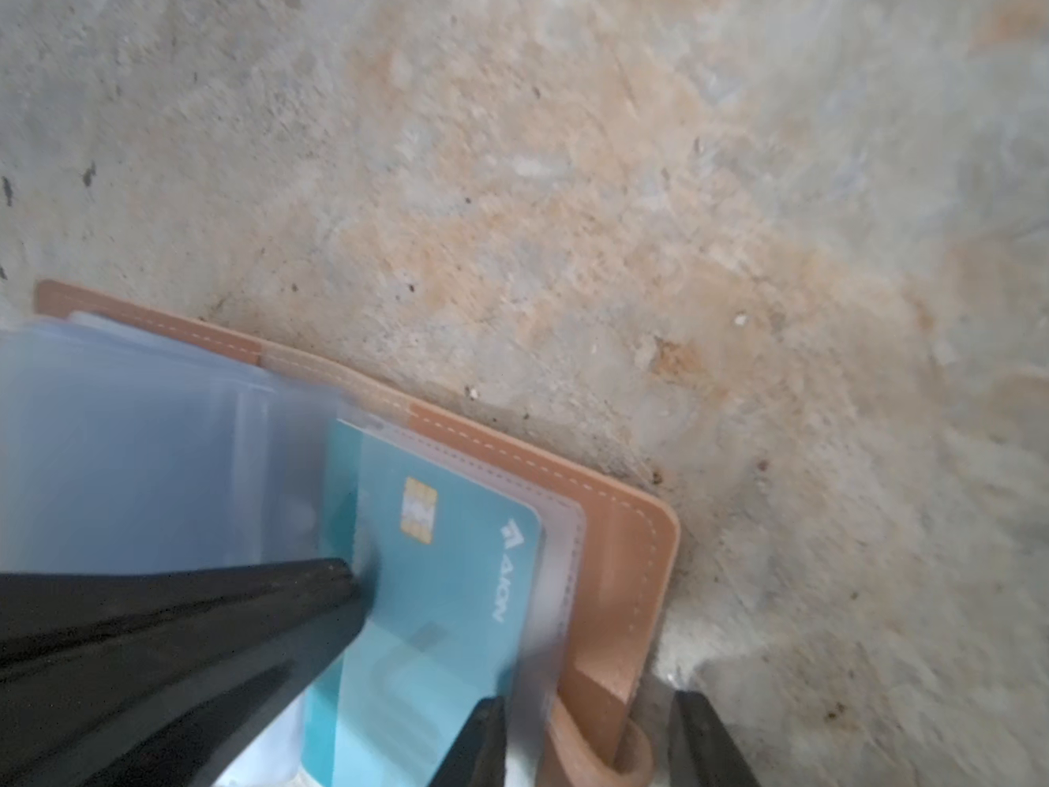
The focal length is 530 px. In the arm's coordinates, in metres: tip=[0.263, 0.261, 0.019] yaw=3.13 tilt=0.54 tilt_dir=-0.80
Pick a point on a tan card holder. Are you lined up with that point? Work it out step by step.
Tan card holder: pixel (595, 770)
Going straight down, the gripper lands at: (599, 711)
Error right in the picture ≈ 0.002 m
Error up in the picture ≈ -0.006 m
Picture right, in the arm's axes = (cos(yaw), sin(yaw)) = (cos(3.13), sin(3.13)) = (-1.000, 0.012)
Picture up, in the arm's axes = (-sin(yaw), cos(yaw)) = (-0.012, -1.000)
Move = error right × picture right + error up × picture up = 0.002 × (-1.000, 0.012) + (-0.006) × (-0.012, -1.000) = (-0.002, 0.006) m
New position = tip + move = (0.263, 0.261) + (-0.002, 0.006) = (0.261, 0.267) m
Length of the move = √((-0.002)² + 0.006²) = 0.006 m
Lined up (within 0.02 m)? 0.006 < 0.02, so yes
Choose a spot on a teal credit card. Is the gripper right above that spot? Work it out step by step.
Teal credit card: pixel (427, 530)
Going straight down, the gripper lands at: (599, 711)
Error right in the picture ≈ -0.036 m
Error up in the picture ≈ 0.028 m
Picture right, in the arm's axes = (cos(yaw), sin(yaw)) = (cos(3.13), sin(3.13)) = (-1.000, 0.012)
Picture up, in the arm's axes = (-sin(yaw), cos(yaw)) = (-0.012, -1.000)
Move = error right × picture right + error up × picture up = -0.036 × (-1.000, 0.012) + 0.028 × (-0.012, -1.000) = (0.036, -0.028) m
New position = tip + move = (0.263, 0.261) + (0.036, -0.028) = (0.299, 0.233) m
Length of the move = √(0.036² + (-0.028)²) = 0.046 m
Lined up (within 0.02 m)? 0.046 ≥ 0.02, so no
